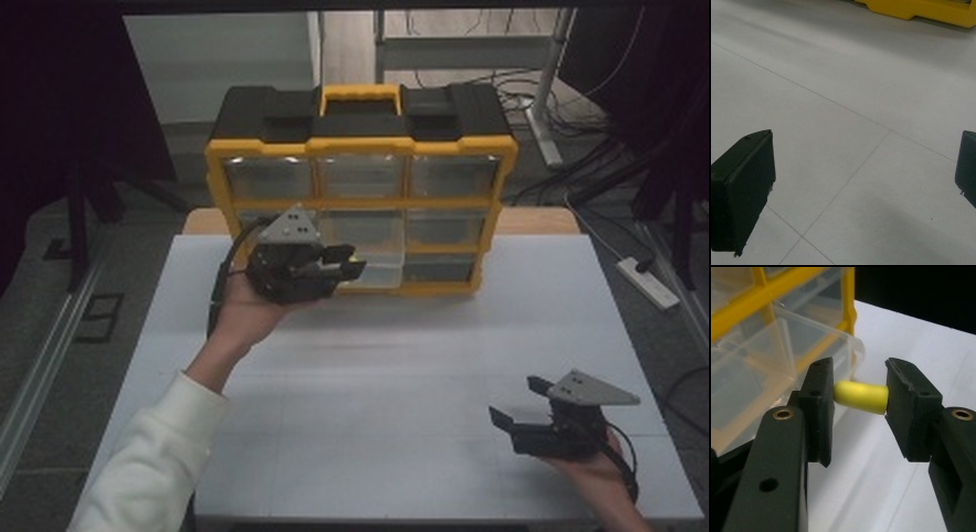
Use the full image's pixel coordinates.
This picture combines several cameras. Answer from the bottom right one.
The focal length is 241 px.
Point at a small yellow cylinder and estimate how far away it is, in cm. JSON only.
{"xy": [861, 396], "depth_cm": 9.6}
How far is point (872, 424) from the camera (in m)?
0.360
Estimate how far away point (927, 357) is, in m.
0.458
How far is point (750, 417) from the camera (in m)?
0.221
